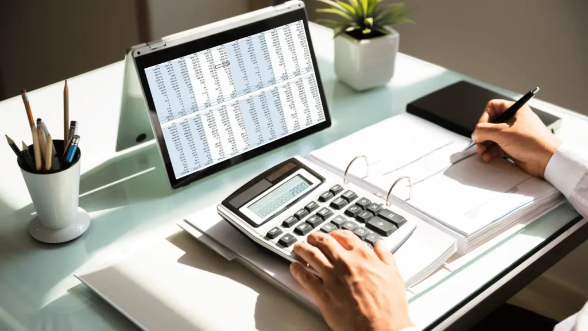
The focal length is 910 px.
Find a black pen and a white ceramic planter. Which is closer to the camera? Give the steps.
Black pen: pixel (511, 111), depth: about 116.3 cm
White ceramic planter: pixel (366, 60), depth: about 132.3 cm
Compare the depths: 116.3 < 132.3
Answer: black pen
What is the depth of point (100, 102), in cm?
128.5
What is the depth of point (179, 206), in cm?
108.4
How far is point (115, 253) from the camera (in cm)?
100.1
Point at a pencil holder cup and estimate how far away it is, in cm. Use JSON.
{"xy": [55, 200], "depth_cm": 98.7}
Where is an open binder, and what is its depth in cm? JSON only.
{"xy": [441, 179], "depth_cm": 110.4}
